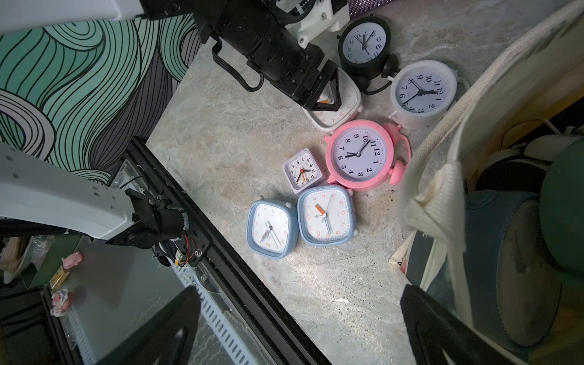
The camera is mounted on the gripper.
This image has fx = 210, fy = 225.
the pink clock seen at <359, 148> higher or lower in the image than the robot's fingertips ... Higher.
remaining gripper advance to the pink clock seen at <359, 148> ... 10.5 inches.
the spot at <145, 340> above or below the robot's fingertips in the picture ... Below.
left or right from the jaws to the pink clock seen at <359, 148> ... Right.
